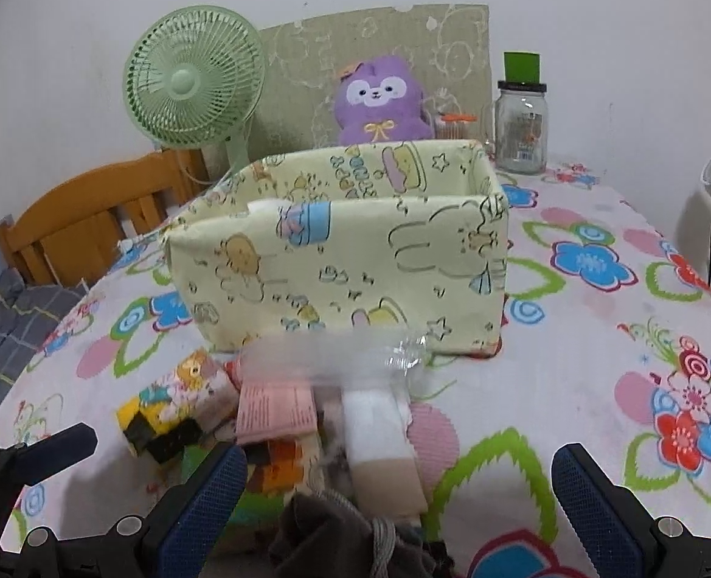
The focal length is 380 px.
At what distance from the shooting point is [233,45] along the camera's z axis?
1.306ft

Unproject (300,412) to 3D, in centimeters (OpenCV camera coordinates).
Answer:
(-2.7, 5.7, 16.8)

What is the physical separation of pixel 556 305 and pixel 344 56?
1.822 ft

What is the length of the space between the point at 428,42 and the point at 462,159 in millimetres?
400

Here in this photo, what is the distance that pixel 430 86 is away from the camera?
57.1 centimetres

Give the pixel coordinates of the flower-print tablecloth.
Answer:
[615,350]

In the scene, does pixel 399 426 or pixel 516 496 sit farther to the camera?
pixel 399 426

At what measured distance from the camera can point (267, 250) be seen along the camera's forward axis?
0.189 meters

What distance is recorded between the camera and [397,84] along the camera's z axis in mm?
514

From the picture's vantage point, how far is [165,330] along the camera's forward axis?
29.4cm

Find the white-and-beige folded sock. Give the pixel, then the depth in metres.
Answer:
[381, 453], 0.154 metres

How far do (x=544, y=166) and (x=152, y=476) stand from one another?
588 millimetres

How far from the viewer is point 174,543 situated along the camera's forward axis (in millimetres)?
60

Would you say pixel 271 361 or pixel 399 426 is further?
pixel 271 361

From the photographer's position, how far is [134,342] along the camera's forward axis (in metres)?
0.293

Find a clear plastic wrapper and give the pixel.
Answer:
[335, 359]

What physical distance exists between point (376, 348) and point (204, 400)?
3.89 inches

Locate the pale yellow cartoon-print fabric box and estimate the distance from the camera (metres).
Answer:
(353, 264), 0.187 metres

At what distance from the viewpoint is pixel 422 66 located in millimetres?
553

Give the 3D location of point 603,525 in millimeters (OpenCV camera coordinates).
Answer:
(57, 53, 59)

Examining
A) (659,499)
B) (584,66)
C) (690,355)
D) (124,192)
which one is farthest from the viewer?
(124,192)
